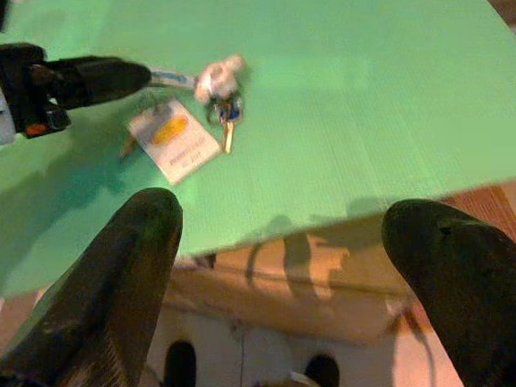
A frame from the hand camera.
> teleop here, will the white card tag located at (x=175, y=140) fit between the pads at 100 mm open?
Yes.
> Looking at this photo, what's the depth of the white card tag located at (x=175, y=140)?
30.7 cm.
